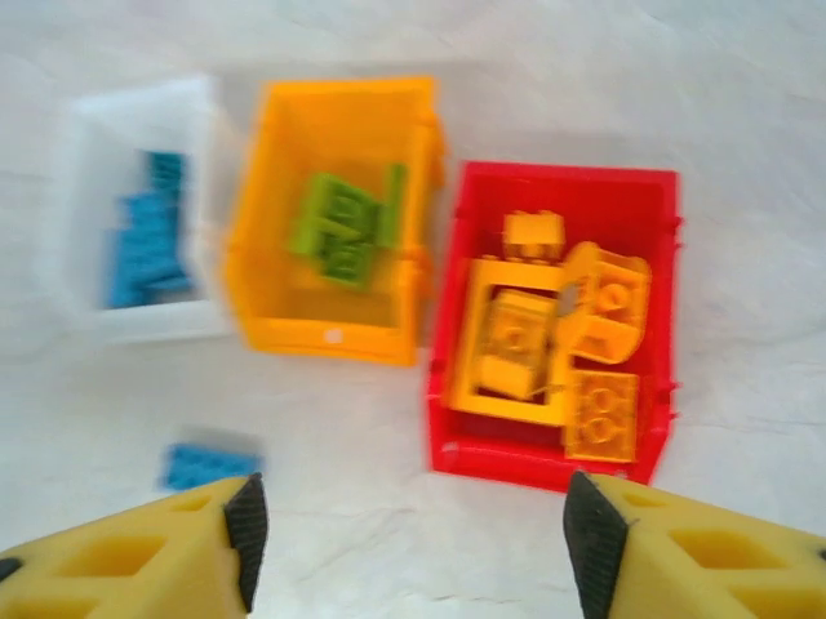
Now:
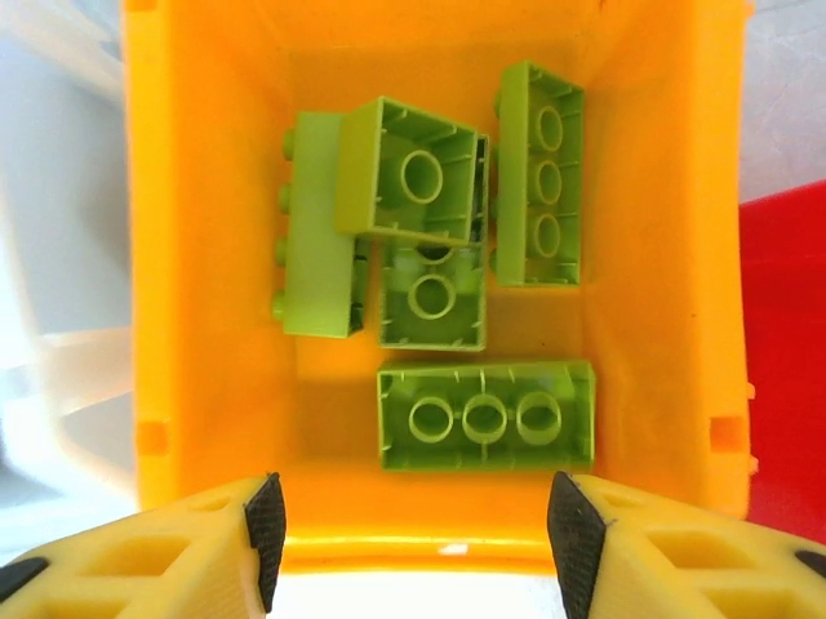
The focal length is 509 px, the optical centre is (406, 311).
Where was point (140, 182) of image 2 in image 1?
[249, 175]
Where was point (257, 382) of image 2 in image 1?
[273, 264]
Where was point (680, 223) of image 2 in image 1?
[412, 197]
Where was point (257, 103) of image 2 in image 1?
[297, 168]
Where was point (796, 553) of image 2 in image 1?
on the gripper
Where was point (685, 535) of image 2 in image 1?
on the gripper
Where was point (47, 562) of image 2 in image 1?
on the gripper
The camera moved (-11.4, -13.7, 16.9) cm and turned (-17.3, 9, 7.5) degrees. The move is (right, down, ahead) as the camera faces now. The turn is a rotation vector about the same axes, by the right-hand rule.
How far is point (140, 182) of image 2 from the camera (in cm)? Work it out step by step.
Same point in image 1: (249, 175)
Lens distortion: small
Without the rotation = (249, 175) rotated by (17.3, -9, -7.5) degrees = (94, 6)
Shift in y = 6 - 182 = -176 px
Pixels from centre = 6 - 311 = -305 px
Depth = (focal length · move down - pixels from centre · move ahead) / shift = (509 · (-13.7) - (-305) · 16.9) / (-176) = (-6973.3 - (-5154.5)) / (-176) = -1818.8 / (-176) = 10.3 cm
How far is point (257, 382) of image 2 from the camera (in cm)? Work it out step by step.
Same point in image 1: (273, 264)
Lens distortion: small
Without the rotation = (273, 264) rotated by (17.3, -9, -7.5) degrees = (152, 118)
Shift in y = 118 - 382 = -264 px
Pixels from centre = 118 - 311 = -193 px
Depth = (focal length · move down - pixels from centre · move ahead) / shift = (509 · (-13.7) - (-193) · 16.9) / (-264) = (-6973.3 - (-3261.7)) / (-264) = -3711.6 / (-264) = 14.1 cm
